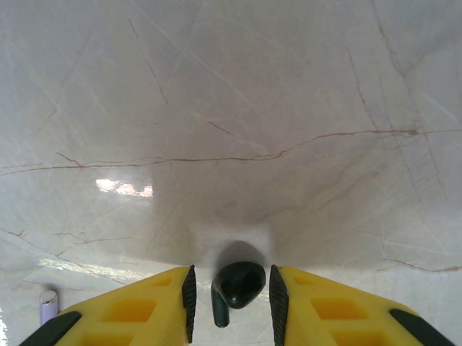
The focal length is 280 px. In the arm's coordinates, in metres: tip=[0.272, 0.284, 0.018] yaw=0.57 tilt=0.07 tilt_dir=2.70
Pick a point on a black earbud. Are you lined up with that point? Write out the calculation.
Black earbud: at (242, 282)
Going straight down, the gripper lands at: (232, 280)
Offset right in the picture ≈ 0.004 m
Offset up in the picture ≈ 0.000 m
Picture right, in the arm's axes = (cos(yaw), sin(yaw)) = (cos(0.57), sin(0.57)) = (0.842, 0.540)
Picture up, in the arm's axes = (-sin(yaw), cos(yaw)) = (-0.540, 0.842)
Move = offset right × picture right + offset up × picture up = 0.004 × (0.842, 0.540) + 0.000 × (-0.540, 0.842) = (0.003, 0.002) m
Goal = tip + move = (0.272, 0.284) + (0.003, 0.002) = (0.275, 0.286) m
Length of the move = √(0.003² + 0.002²) = 0.004 m
Lined up (within 0.02 m)? 0.004 < 0.02, so yes
